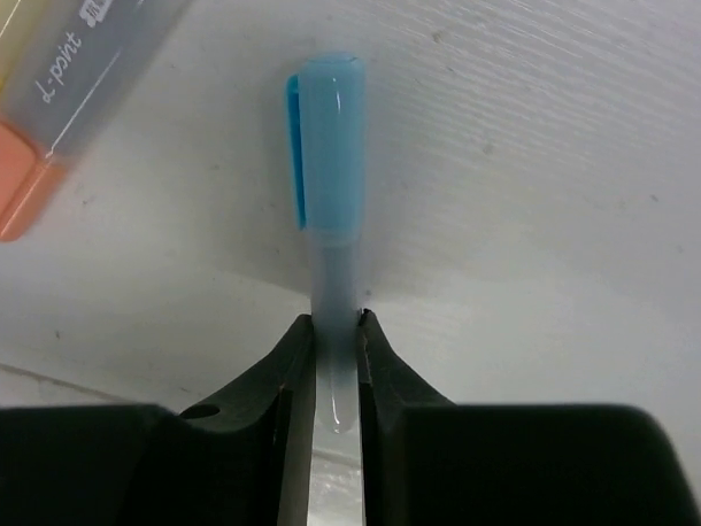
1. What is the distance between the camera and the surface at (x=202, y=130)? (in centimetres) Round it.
Close to 13 cm.
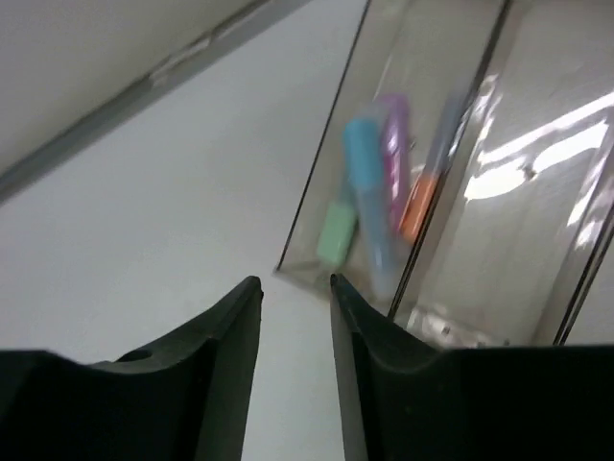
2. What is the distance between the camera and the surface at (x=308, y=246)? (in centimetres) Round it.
Close to 31 cm.
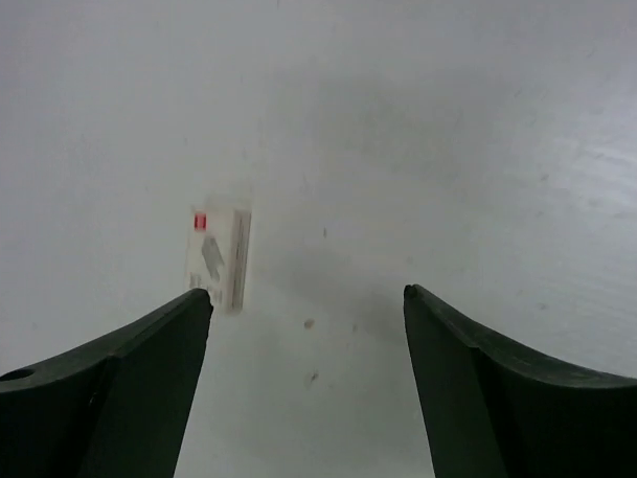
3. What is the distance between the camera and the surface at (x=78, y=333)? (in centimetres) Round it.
Close to 29 cm.
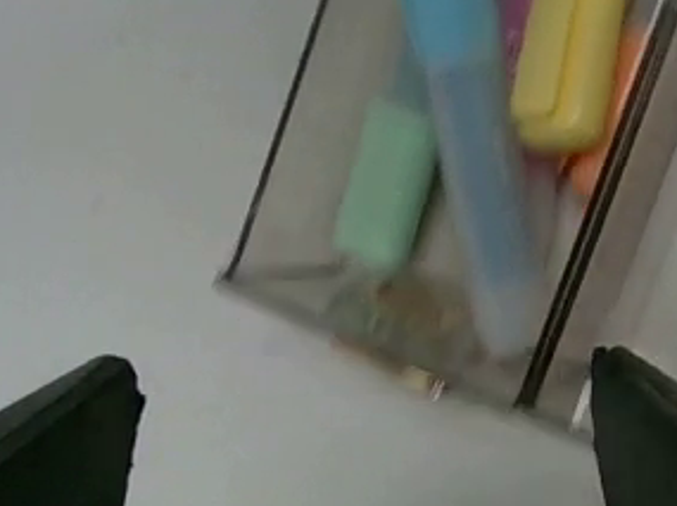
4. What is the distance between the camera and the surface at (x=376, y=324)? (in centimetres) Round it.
Close to 28 cm.
